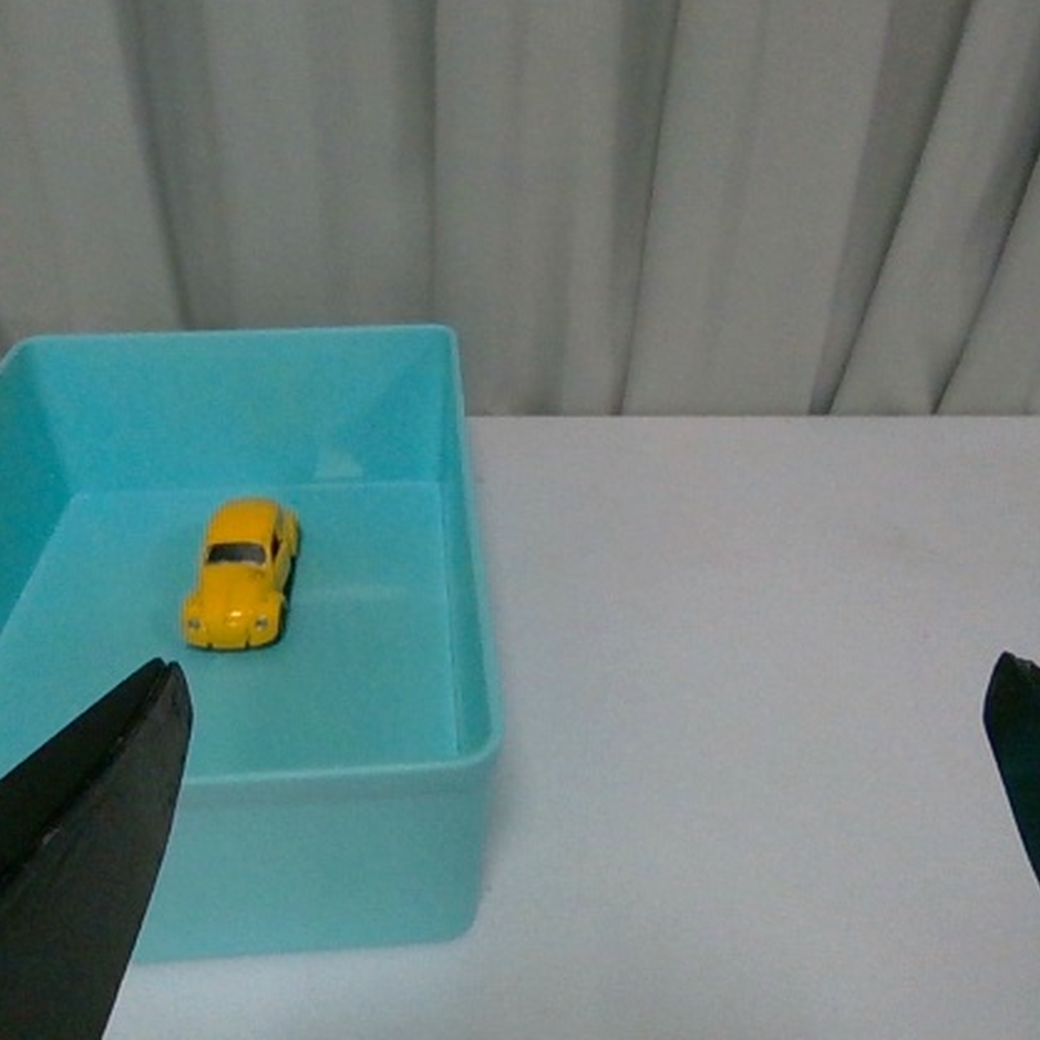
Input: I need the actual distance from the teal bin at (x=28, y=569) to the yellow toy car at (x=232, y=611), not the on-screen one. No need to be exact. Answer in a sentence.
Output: The 3D distance between the teal bin at (x=28, y=569) and the yellow toy car at (x=232, y=611) comes to 137 mm.
